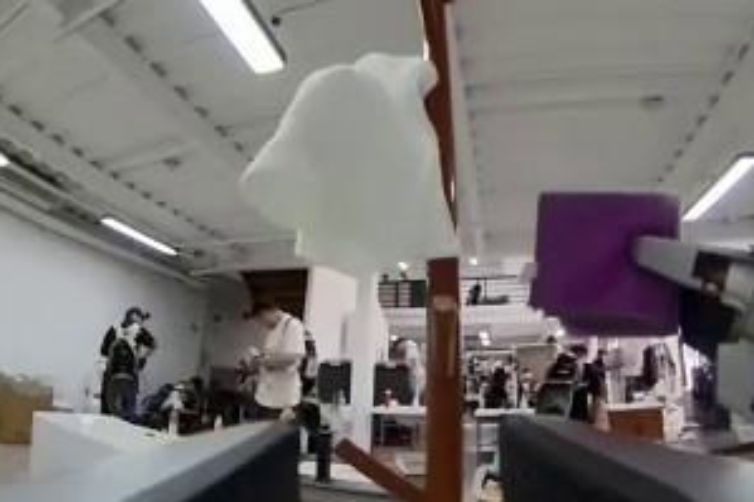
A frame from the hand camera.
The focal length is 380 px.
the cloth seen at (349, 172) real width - 17.0 cm
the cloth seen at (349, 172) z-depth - 33.4 cm
